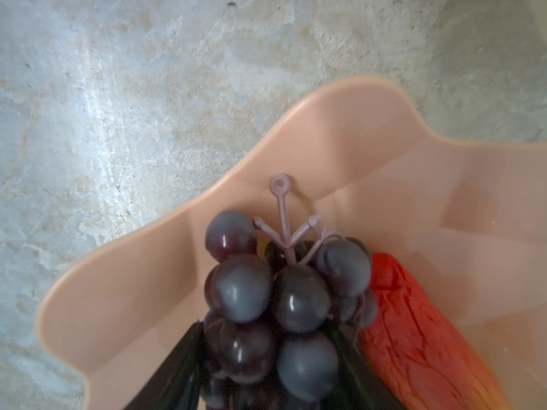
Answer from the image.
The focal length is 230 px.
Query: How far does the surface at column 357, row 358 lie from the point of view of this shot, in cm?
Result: That's 7 centimeters.
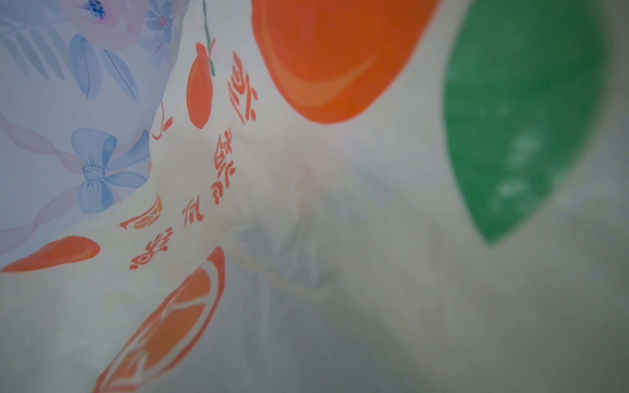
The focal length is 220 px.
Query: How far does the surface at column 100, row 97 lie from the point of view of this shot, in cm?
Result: That's 38 centimeters.
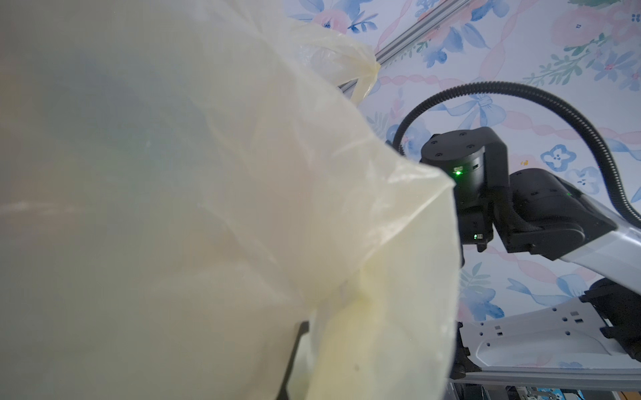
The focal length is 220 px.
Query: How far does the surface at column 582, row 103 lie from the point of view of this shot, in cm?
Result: That's 56 centimeters.
